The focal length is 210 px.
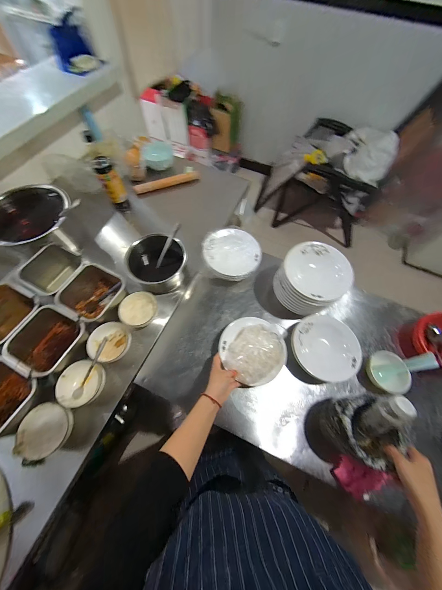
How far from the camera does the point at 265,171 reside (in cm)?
190.2

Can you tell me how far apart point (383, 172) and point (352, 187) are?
9.67 inches

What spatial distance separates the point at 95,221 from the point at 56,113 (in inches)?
16.23

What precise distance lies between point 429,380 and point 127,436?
4.050ft

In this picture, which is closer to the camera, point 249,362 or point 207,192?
point 249,362

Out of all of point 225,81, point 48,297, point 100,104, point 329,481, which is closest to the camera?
point 329,481

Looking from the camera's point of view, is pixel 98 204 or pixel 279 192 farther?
pixel 279 192

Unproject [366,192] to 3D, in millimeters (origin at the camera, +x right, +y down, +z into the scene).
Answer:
(1001, -705, 1463)

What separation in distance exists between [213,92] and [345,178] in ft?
4.35

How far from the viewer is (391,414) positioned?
17.58 inches

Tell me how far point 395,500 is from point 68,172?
158.9 centimetres

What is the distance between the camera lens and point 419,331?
0.68 meters

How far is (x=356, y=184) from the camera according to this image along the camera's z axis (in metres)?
1.48

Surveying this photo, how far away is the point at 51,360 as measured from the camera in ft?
2.05

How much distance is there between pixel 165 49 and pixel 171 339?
1.55 m

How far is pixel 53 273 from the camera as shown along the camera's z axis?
2.429ft

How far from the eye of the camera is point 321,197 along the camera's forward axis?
1644 millimetres

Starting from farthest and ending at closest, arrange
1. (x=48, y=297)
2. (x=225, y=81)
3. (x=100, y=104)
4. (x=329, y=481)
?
(x=225, y=81), (x=100, y=104), (x=48, y=297), (x=329, y=481)

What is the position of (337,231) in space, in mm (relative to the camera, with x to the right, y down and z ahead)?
(989, -539, 1798)

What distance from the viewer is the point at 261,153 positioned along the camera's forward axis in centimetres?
187.8

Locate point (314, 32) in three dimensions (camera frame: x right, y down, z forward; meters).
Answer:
(0.671, -1.888, 1.530)

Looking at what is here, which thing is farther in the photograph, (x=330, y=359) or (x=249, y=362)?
(x=330, y=359)

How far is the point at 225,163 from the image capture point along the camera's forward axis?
2.02m
